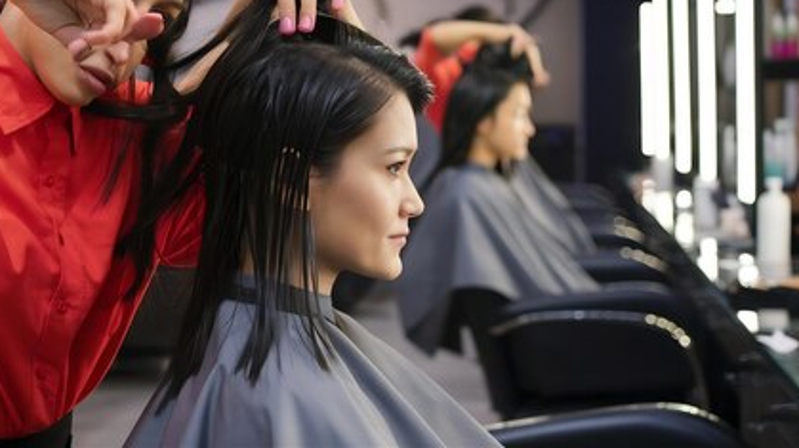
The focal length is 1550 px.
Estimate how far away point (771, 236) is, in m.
2.848
